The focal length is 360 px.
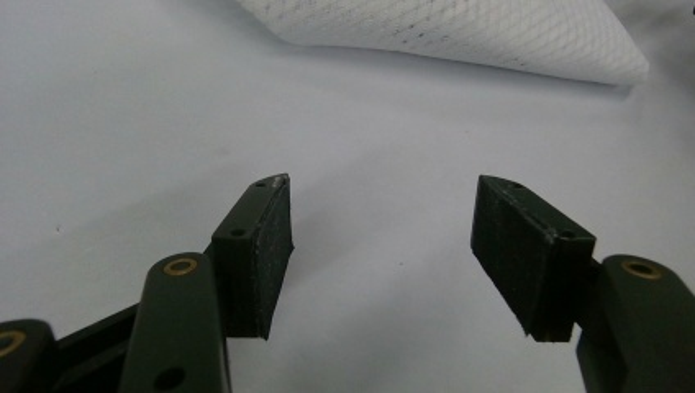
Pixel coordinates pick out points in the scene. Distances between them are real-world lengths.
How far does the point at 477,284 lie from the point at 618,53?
0.16 meters

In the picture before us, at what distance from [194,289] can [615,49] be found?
0.24 metres

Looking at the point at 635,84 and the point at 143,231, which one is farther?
the point at 635,84

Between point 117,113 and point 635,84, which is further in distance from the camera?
point 635,84

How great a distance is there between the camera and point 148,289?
0.06 metres

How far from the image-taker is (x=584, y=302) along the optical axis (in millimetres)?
72

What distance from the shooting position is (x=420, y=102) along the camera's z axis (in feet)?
0.56

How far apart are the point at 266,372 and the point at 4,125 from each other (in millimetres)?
120

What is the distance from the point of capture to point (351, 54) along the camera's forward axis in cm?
17.0

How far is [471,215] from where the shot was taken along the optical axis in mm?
156

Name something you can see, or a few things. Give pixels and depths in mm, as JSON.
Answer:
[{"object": "cloth", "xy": [492, 31], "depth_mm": 166}]

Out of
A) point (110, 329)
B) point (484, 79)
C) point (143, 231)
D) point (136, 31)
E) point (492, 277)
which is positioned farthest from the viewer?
point (484, 79)

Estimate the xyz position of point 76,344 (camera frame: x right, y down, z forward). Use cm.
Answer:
(-4.7, 2.5, 6.1)

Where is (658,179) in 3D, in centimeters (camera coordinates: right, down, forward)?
(17.6, -1.0, 20.0)

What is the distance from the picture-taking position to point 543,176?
17.6cm

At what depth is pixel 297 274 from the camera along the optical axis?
127 mm

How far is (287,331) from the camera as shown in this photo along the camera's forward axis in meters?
0.12
